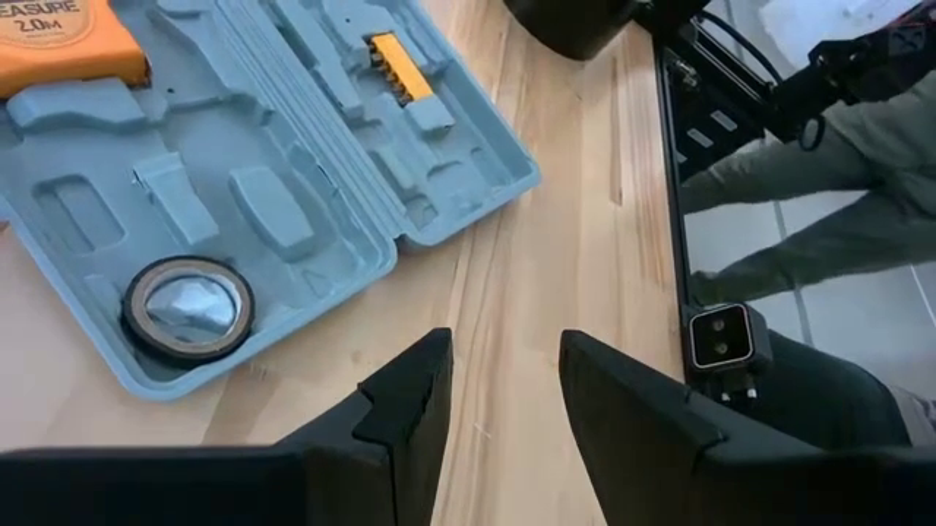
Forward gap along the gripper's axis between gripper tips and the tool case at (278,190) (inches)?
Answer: Around 5.0 inches
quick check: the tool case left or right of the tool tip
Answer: Left
